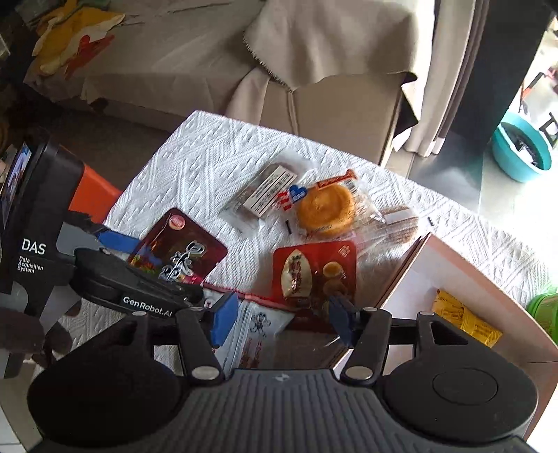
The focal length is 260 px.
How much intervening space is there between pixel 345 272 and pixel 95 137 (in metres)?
1.604

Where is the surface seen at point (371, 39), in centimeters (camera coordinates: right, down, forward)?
(13.6, -30.1, 29.6)

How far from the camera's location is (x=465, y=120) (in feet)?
2.588

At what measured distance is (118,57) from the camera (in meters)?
0.733

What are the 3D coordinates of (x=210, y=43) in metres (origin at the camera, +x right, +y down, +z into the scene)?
(-0.211, -0.564, 0.586)

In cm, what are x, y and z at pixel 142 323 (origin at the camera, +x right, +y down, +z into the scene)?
(-4.8, 3.0, 7.6)

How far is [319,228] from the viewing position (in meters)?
0.224

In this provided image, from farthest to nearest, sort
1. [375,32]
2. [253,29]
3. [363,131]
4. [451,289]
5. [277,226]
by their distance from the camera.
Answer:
[363,131] > [253,29] > [375,32] > [277,226] > [451,289]

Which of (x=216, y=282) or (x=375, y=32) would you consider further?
(x=375, y=32)

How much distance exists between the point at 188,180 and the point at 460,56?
29.44 inches

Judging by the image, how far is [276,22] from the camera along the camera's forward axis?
350 mm

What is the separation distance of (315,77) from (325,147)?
0.766ft

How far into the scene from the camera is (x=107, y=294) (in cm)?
12.8

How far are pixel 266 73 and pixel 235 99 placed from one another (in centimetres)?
10.4

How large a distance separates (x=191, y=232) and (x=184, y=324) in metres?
0.185

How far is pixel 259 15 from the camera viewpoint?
1.144 ft

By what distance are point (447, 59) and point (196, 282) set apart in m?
0.799

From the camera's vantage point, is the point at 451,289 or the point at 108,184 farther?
the point at 108,184

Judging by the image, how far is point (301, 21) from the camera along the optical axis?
0.329 metres

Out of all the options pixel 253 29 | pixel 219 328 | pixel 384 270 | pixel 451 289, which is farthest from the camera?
pixel 253 29

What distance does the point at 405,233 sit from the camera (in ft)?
0.730

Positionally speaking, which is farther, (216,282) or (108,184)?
(108,184)

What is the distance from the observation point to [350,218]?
22.2 centimetres
